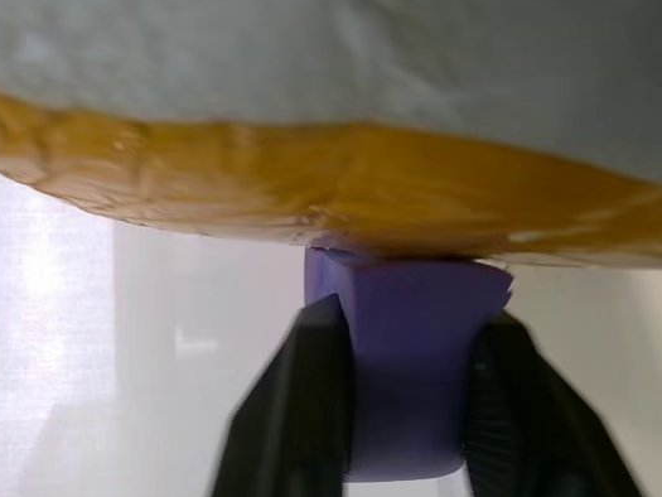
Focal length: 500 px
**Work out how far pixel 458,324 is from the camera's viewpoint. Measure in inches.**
Approximately 2.9 in.

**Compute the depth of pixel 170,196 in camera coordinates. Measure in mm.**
Looks like 70 mm.

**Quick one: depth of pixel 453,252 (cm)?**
About 7.2 cm.

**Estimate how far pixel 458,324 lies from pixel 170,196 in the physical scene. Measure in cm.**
4.5 cm or so.

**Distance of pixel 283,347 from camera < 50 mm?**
No

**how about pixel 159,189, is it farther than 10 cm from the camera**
No

